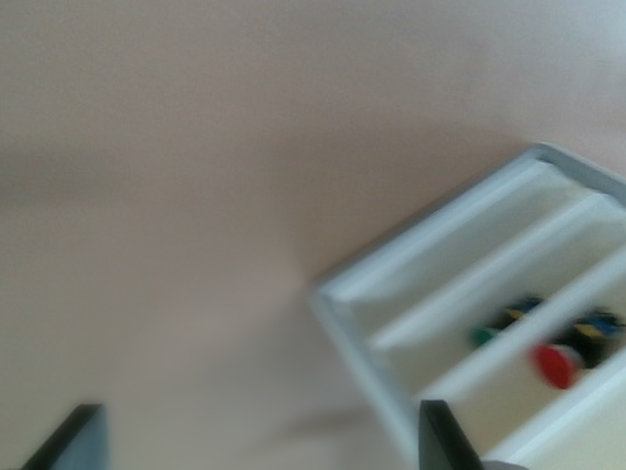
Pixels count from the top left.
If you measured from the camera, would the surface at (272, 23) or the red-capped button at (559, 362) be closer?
Of the surface at (272, 23) and the red-capped button at (559, 362), the lower depth value goes to the surface at (272, 23).

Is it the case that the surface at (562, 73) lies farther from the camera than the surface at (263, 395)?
no

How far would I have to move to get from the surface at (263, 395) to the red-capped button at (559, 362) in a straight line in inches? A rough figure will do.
The distance from the surface at (263, 395) to the red-capped button at (559, 362) is 12 inches.

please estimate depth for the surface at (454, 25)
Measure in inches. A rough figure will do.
The camera is separated from the surface at (454, 25) by 16 inches.

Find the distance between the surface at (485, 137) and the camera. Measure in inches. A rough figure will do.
The camera is separated from the surface at (485, 137) by 20 inches.

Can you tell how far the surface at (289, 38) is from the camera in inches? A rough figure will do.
Along the camera's viewing axis, the surface at (289, 38) is 14 inches out.

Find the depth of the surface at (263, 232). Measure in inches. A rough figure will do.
In camera coordinates, the surface at (263, 232) has a depth of 18 inches.

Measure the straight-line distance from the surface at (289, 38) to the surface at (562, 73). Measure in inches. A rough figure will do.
A string stretched from the surface at (289, 38) to the surface at (562, 73) would measure 11 inches.

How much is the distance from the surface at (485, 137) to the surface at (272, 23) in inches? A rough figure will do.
The surface at (485, 137) and the surface at (272, 23) are 10 inches apart.

